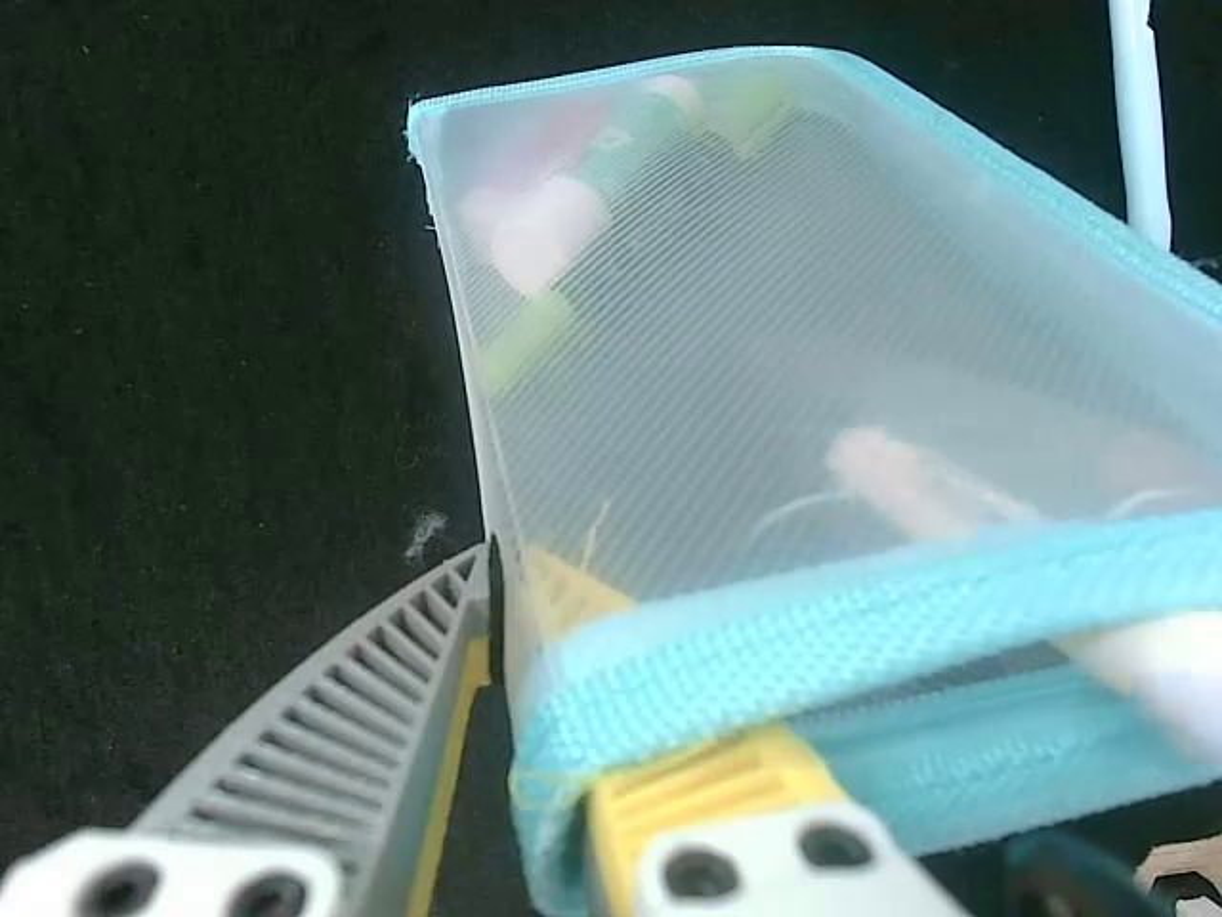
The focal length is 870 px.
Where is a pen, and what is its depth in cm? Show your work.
Location: (1142, 115)
Edges: (1117, 128), (1163, 123)
Size in pixels = √((1163 - 1117)² + (128 - 123)²) = 46 px
True size ≈ 1.5 cm
Distance = focal length · true size / size in pixels = 870 · 1.5 / 46 = 28.4 cm
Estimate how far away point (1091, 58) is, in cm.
26.6
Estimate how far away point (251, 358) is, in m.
0.26
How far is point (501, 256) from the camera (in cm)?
23.9
